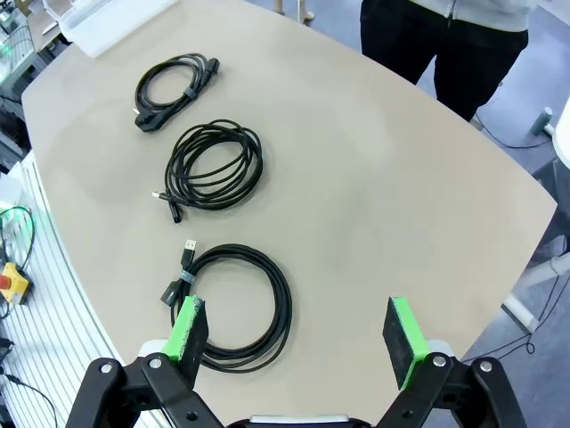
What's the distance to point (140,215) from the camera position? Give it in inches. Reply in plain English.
Looking through the camera, point (140,215) is about 17.9 inches away.

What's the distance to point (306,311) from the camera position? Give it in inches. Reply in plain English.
Looking through the camera, point (306,311) is about 14.5 inches away.

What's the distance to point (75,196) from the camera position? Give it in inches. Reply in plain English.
Looking through the camera, point (75,196) is about 19.5 inches away.

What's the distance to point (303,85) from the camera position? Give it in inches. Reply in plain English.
Looking through the camera, point (303,85) is about 19.4 inches away.

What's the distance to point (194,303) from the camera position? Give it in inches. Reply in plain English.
Looking through the camera, point (194,303) is about 5.0 inches away.

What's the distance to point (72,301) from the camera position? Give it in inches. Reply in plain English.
Looking through the camera, point (72,301) is about 23.1 inches away.

